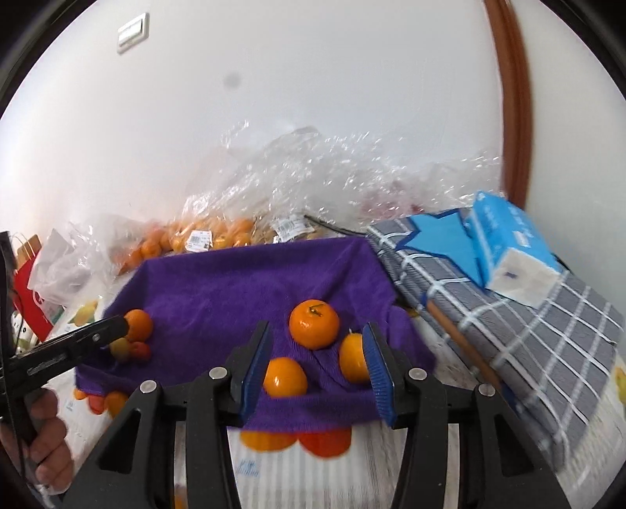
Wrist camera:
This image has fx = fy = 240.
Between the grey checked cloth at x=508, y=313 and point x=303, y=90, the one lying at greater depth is point x=303, y=90.
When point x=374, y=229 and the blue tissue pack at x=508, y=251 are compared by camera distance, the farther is point x=374, y=229.
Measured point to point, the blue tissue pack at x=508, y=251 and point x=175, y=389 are 25.7cm apart.
